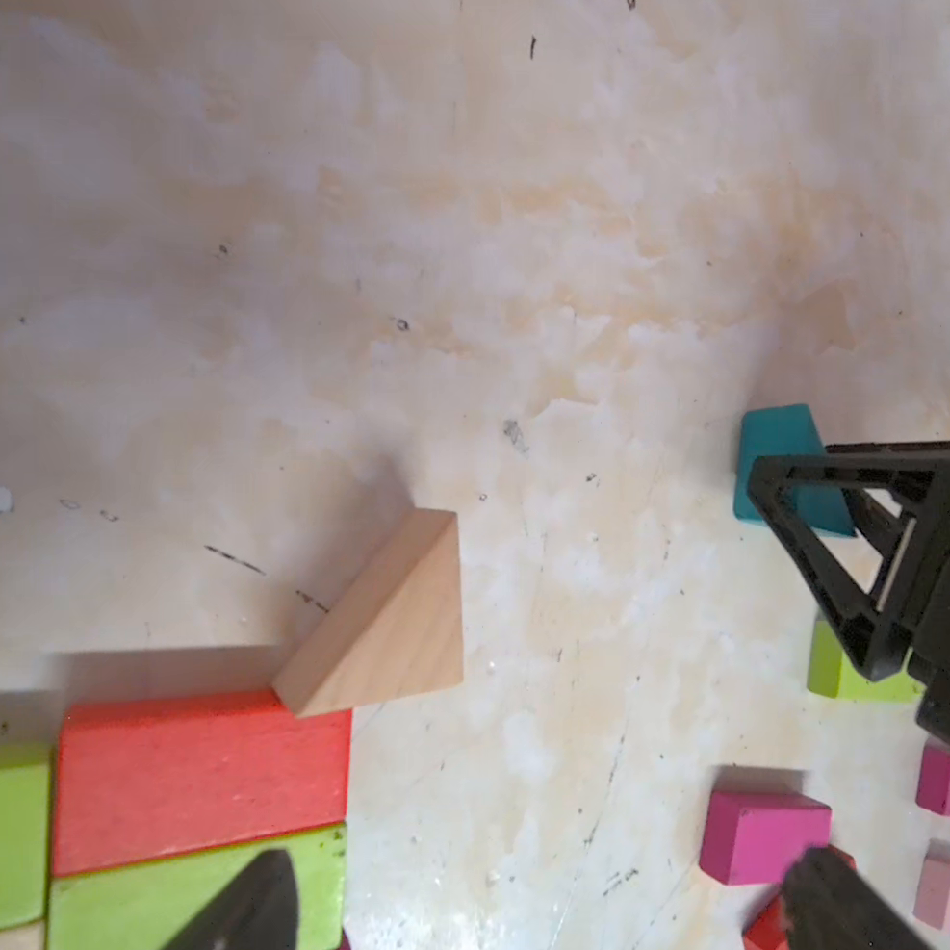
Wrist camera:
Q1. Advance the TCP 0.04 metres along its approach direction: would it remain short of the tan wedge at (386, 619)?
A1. Yes.

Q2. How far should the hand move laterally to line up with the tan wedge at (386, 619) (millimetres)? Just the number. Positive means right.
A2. -36

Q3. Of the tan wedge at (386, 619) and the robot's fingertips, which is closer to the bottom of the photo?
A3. The robot's fingertips.

